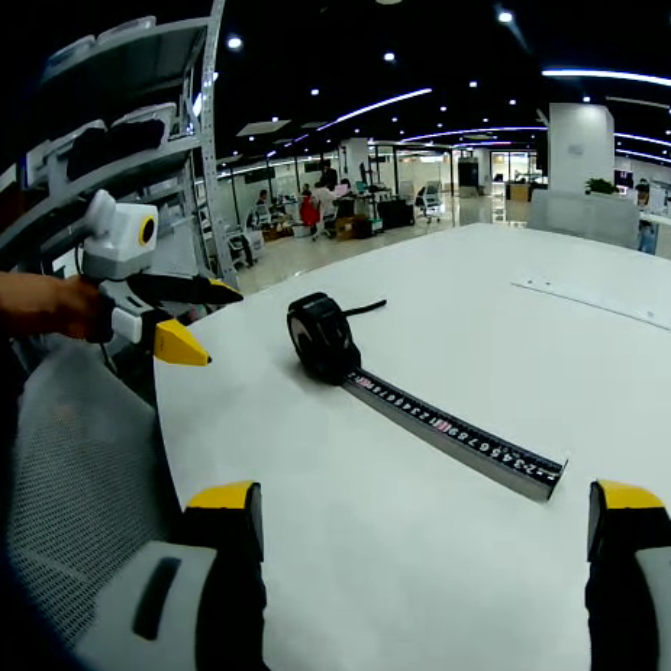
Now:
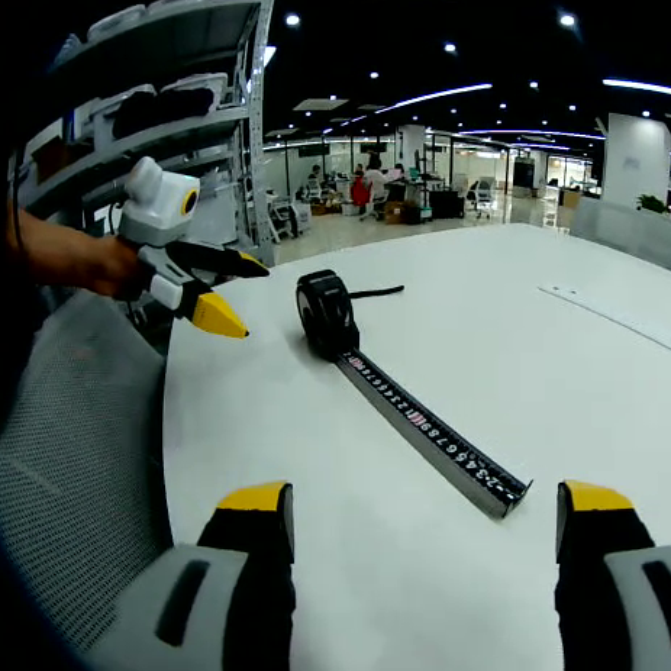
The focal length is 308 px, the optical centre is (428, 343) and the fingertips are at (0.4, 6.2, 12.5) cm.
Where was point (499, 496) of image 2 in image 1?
[541, 480]
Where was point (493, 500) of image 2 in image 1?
[536, 484]
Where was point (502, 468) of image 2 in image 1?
[536, 455]
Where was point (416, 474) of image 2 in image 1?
[447, 477]
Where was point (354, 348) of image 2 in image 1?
[357, 368]
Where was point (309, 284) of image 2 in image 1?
[303, 310]
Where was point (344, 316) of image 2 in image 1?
[344, 338]
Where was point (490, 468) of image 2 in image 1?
[525, 457]
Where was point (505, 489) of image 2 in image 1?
[544, 472]
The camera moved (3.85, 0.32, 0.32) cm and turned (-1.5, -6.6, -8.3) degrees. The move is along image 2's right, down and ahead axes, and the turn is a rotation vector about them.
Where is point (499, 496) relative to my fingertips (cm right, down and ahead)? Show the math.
Match in image 1: (541, 480)
Lens distortion: too large to triangulate
Depth ≈ 17.4 cm
Right of the camera ≈ 4.5 cm
Down from the camera ≈ 9.7 cm
Offset = (right, down, depth) − fingertips = (4.5, 9.7, 17.4) − (0.4, 6.2, 12.5) = (4.1, 3.5, 4.9) cm
Would the fingertips close on that exact spot? no
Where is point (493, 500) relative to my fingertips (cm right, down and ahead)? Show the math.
Match in image 1: (536, 484)
Lens distortion: too large to triangulate
Depth ≈ 17.7 cm
Right of the camera ≈ 4.2 cm
Down from the camera ≈ 10.1 cm
Offset = (right, down, depth) − fingertips = (4.2, 10.1, 17.7) − (0.4, 6.2, 12.5) = (3.8, 3.9, 5.2) cm
Would the fingertips close on that exact spot? no
